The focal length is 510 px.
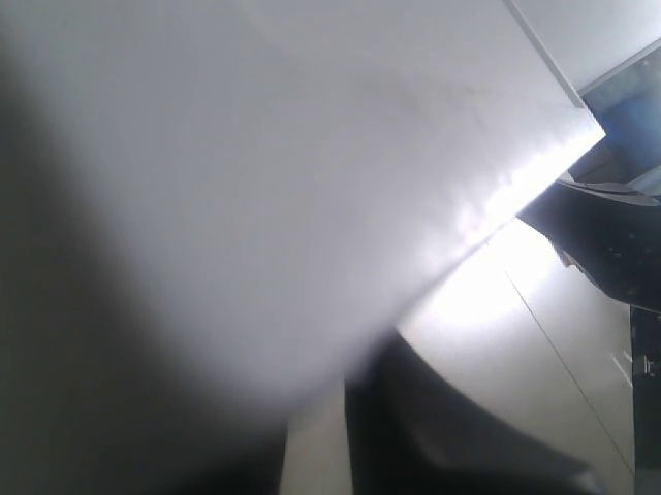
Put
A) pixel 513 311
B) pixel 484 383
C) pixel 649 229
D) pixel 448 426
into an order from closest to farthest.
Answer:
pixel 448 426 → pixel 649 229 → pixel 484 383 → pixel 513 311

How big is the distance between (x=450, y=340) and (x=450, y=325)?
0.082 ft

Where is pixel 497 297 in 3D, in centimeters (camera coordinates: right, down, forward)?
(24.4, 10.6, 74.1)

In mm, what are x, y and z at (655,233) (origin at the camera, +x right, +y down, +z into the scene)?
(171, 5, 269)

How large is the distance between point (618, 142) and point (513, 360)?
3.267 metres

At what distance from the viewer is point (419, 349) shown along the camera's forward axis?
0.505 metres

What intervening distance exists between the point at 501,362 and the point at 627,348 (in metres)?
0.725

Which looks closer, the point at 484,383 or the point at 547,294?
the point at 484,383

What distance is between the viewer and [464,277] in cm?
69.3

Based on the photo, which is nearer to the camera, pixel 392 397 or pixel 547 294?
pixel 392 397

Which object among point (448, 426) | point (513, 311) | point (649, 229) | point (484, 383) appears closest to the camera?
point (448, 426)

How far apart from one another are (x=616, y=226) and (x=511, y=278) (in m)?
0.581

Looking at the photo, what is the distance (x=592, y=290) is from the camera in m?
1.230

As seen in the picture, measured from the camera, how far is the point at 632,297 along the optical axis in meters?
0.280

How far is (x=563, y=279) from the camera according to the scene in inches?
42.44

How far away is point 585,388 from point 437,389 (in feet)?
2.808

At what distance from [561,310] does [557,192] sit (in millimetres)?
739

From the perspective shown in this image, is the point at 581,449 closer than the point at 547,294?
Yes

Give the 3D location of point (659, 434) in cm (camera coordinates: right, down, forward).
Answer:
(57.4, 36.5, 88.9)

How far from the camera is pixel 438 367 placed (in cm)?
51.3

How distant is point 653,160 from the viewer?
330.6 centimetres

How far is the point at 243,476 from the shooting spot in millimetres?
51

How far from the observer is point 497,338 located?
660 millimetres
